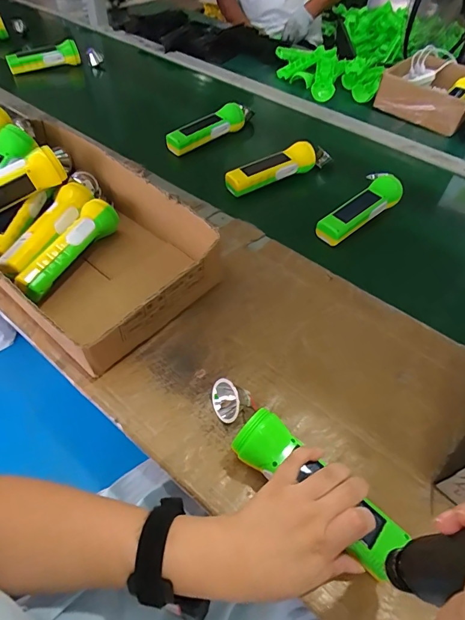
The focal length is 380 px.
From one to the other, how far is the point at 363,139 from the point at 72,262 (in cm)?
67.0

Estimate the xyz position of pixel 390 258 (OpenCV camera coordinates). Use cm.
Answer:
(42.6, -13.9, 103.8)

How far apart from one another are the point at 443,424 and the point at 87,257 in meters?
0.483

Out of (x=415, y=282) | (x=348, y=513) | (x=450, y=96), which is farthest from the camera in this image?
(x=415, y=282)

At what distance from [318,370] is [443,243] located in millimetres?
724

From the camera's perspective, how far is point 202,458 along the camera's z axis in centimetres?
37.8

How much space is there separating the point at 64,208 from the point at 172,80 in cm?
79.3

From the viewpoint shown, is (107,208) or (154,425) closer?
(154,425)

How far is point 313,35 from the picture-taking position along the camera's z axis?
154.0cm

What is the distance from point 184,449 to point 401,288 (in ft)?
2.893

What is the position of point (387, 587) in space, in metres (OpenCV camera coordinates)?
(0.131, 0.234, 0.324)

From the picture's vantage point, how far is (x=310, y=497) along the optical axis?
1.022 feet

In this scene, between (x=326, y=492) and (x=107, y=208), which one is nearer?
(x=326, y=492)

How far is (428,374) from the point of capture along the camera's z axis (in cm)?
44.4

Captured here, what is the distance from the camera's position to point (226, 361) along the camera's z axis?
0.443m

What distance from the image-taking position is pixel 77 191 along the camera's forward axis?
553 mm

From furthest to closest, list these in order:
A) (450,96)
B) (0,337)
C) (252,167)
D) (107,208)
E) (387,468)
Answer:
(0,337), (450,96), (252,167), (107,208), (387,468)

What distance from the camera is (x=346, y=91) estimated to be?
2.990 feet

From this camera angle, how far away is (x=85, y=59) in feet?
3.142

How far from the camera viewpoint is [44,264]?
47.0cm

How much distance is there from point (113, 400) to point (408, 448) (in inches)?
12.22

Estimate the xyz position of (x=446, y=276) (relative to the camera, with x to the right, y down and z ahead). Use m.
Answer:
(0.563, -0.088, 1.009)

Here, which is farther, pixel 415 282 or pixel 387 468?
pixel 415 282
